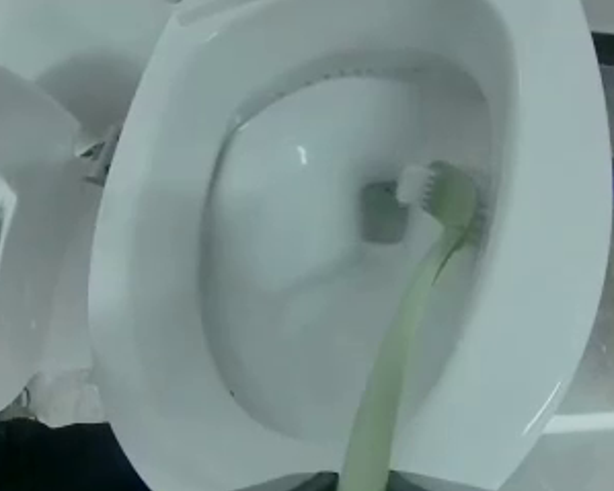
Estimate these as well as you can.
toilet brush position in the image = x=385, y=397
